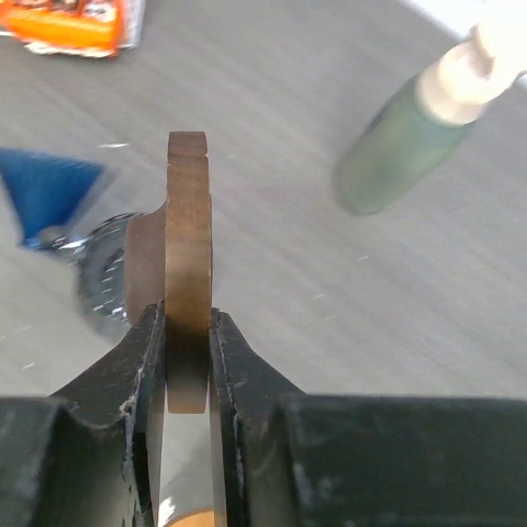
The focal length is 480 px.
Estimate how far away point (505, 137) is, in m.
0.472
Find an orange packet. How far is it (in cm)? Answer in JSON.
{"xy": [59, 26], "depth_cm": 43.5}
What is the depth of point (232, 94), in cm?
46.9
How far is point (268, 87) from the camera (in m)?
0.473
